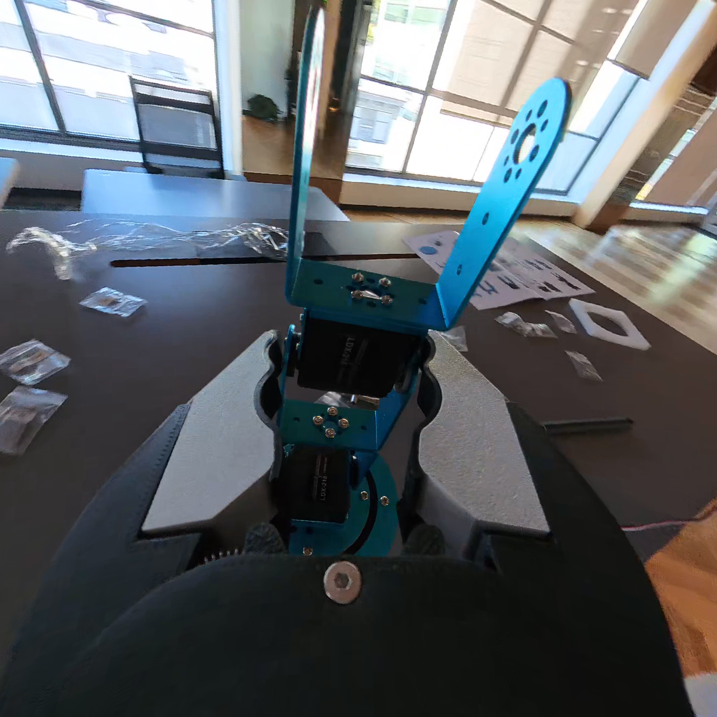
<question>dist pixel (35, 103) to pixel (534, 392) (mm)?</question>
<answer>3761 mm</answer>
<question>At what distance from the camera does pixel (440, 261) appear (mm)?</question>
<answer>718 mm</answer>
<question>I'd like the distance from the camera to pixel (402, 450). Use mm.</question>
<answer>345 mm</answer>
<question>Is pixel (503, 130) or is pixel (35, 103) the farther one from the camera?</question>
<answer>pixel (503, 130)</answer>
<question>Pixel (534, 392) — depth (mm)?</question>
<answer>466 mm</answer>
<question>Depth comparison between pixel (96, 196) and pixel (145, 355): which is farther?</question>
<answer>pixel (96, 196)</answer>
